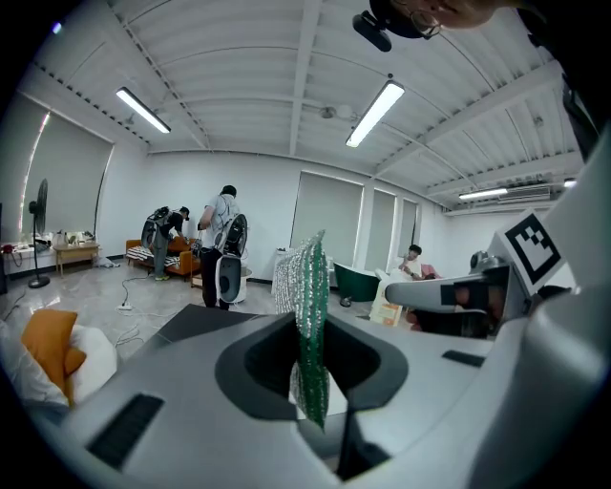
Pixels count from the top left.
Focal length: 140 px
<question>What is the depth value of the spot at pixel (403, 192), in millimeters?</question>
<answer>Close to 3346 millimeters.</answer>
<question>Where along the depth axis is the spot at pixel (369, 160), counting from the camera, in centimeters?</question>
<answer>Its depth is about 269.8 centimeters.</answer>
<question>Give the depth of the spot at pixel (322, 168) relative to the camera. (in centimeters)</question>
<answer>The camera is 301.1 centimeters from the spot at pixel (322, 168).</answer>
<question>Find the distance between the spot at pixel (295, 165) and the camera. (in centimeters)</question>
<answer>Maybe 289.9 centimeters.</answer>
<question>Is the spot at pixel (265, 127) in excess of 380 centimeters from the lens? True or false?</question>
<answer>False.</answer>
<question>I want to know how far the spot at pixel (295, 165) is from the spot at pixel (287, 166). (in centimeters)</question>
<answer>It's about 16.9 centimeters.</answer>
